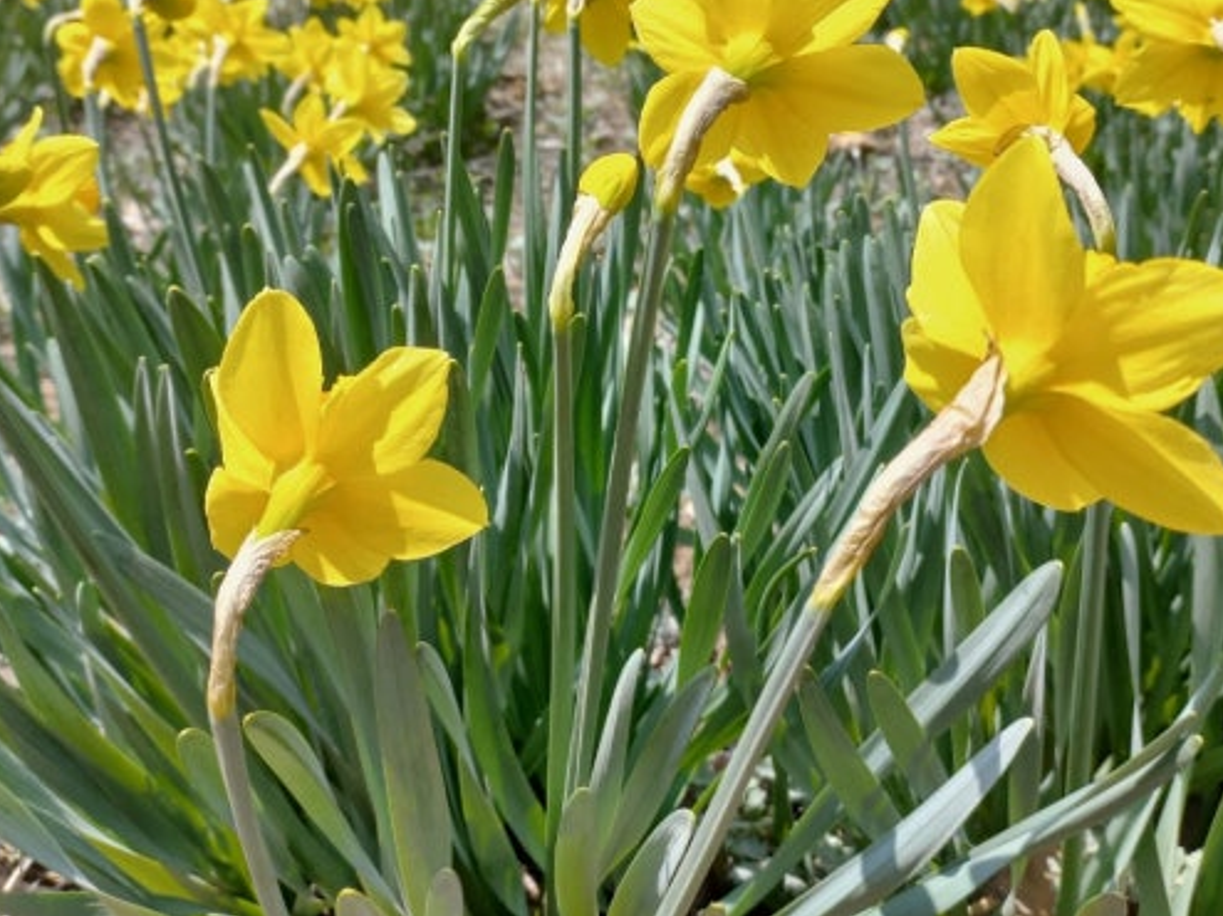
the flower stem at (639, 397) measured width = 6 millimetres
approx. length of the daffodil bud at (590, 226) = 48 millimetres
sensor-to-green strap-shaped leaf at (409, 766) distance = 622 millimetres
sensor-to-flower stem at (639, 397) distance = 600 millimetres
